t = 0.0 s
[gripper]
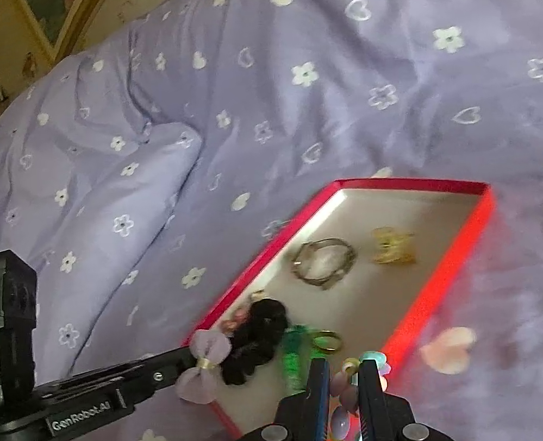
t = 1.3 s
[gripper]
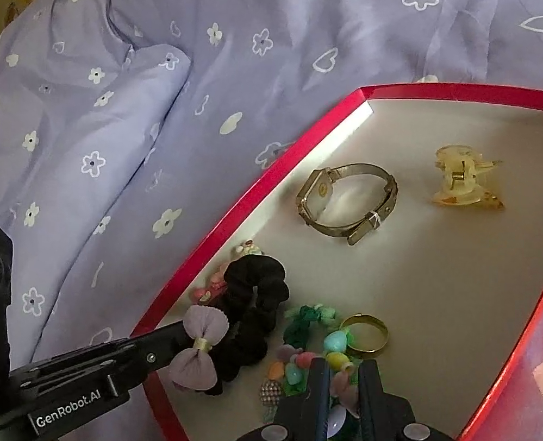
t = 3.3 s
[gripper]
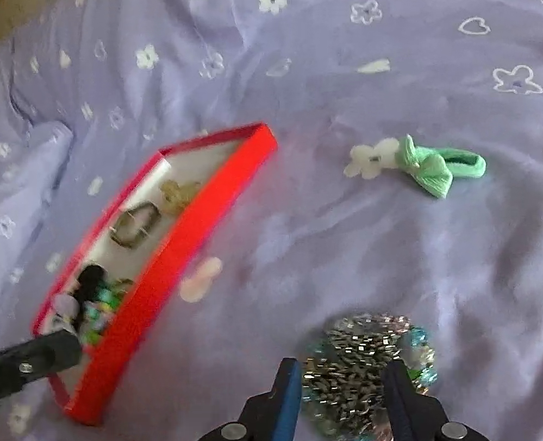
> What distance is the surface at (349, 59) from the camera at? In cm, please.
34.5
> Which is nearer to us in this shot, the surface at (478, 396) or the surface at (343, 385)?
surface at (478, 396)
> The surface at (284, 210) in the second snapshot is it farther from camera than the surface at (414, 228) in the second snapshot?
Yes
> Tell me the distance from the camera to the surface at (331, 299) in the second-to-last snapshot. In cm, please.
17.2
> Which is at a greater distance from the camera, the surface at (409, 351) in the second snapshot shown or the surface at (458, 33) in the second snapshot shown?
surface at (458, 33) in the second snapshot shown
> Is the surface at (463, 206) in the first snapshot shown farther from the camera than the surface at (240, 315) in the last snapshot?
Yes
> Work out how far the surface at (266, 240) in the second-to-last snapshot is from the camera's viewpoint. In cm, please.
24.2
